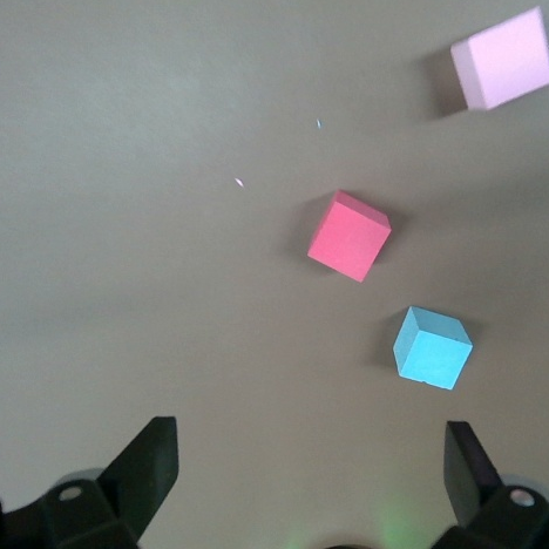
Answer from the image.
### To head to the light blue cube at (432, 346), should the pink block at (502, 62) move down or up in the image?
down

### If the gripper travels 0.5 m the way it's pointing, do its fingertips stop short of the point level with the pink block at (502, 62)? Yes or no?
No

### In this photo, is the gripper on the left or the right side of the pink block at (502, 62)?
left

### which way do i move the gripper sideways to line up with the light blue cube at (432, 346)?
right

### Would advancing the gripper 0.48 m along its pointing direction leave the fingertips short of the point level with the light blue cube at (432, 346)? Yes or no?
No

